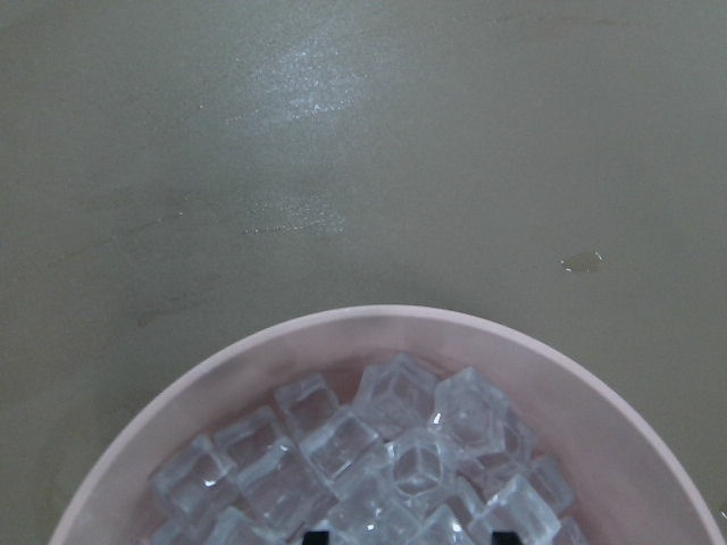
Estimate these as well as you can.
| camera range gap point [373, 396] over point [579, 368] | 30 mm |
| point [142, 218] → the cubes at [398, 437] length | 173 mm |
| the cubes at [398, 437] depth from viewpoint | 189 mm |
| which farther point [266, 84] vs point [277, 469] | point [266, 84] |
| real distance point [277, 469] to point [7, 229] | 191 mm |
